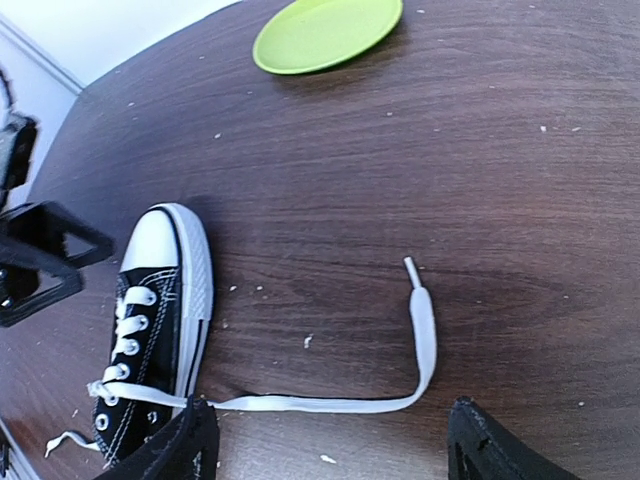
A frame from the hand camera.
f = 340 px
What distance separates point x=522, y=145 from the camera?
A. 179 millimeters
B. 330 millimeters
A
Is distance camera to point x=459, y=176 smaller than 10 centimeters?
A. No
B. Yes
A
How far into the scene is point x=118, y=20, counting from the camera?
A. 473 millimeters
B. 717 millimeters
A
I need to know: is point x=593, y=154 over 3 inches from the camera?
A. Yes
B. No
A
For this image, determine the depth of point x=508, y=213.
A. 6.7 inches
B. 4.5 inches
A
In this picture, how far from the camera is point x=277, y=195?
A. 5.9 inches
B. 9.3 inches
B
